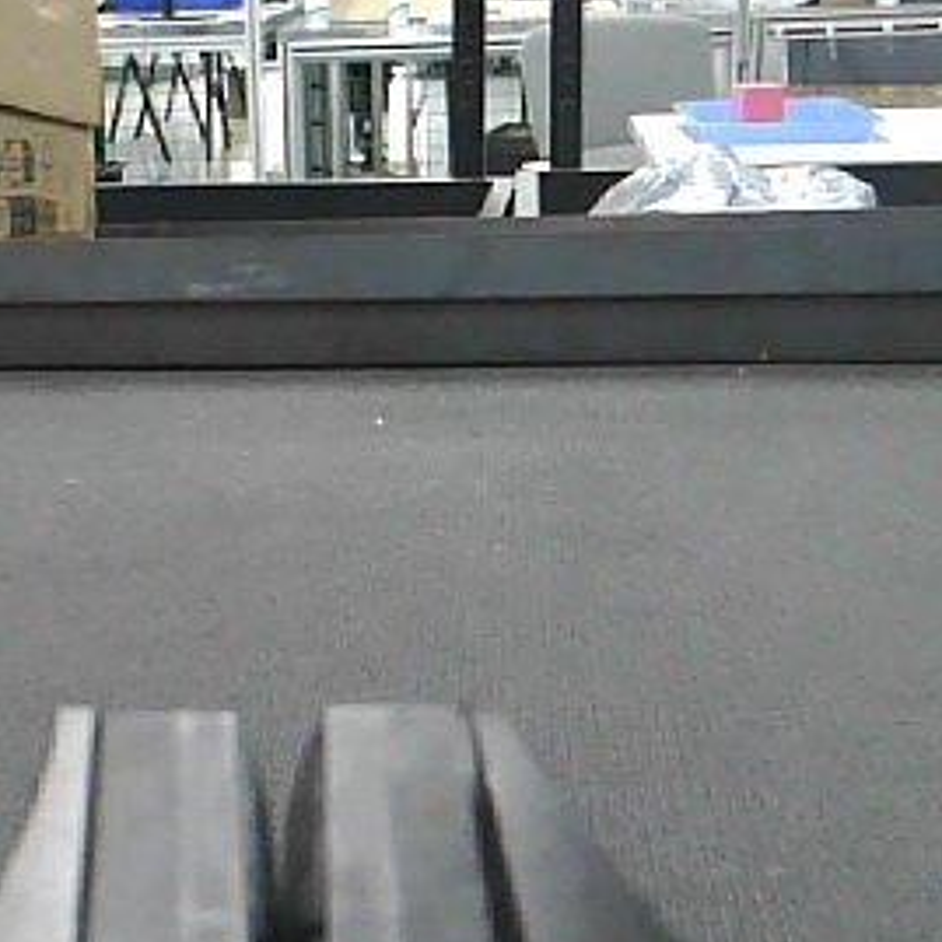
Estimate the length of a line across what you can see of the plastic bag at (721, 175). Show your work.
Physical size ≈ 20.3 cm
Endpoints: (620, 179), (844, 172)
Size in the image = √((844 − 620)² + (179 − 172)²) = 224 px
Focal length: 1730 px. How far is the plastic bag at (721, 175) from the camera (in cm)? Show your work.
Depth = focal length × physical size ÷ size in the image = 1730 × 20.3 ÷ 224 = 156.8 cm
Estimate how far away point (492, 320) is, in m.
0.94
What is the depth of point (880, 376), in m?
0.89
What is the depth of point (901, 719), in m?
0.52
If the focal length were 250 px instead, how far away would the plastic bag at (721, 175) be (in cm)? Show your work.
Depth = focal length × physical size ÷ size in the image = 250 × 20.3 ÷ 224 = 22.7 cm
